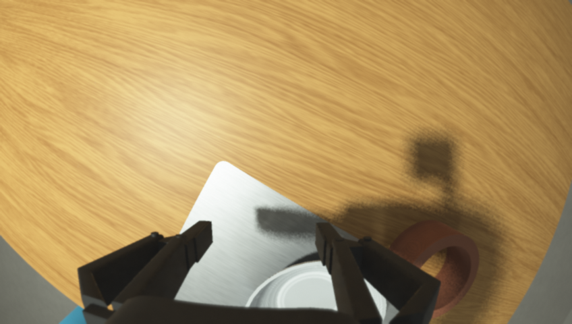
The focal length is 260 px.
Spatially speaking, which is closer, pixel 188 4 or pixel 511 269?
pixel 188 4

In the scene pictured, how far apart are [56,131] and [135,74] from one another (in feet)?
0.428

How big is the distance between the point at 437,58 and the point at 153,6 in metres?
0.308

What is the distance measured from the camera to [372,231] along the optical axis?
0.801ft

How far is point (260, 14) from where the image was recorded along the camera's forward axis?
21.9cm

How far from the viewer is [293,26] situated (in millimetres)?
222

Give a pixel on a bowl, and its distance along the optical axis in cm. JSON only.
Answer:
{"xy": [303, 289], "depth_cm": 24.3}

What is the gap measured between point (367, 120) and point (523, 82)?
0.262 metres

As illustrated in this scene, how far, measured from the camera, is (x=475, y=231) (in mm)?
252

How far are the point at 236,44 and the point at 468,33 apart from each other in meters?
0.269

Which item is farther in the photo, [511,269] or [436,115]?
[511,269]

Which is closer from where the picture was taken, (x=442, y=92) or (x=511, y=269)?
(x=442, y=92)

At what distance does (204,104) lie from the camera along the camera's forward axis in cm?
22.6

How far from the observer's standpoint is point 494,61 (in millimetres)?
232

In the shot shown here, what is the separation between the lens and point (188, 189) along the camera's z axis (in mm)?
233

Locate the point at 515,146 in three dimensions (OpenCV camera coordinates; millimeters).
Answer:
(302, -21, 244)

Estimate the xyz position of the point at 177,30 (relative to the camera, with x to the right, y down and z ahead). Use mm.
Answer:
(-107, -131, 217)

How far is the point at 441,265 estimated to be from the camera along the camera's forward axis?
253mm
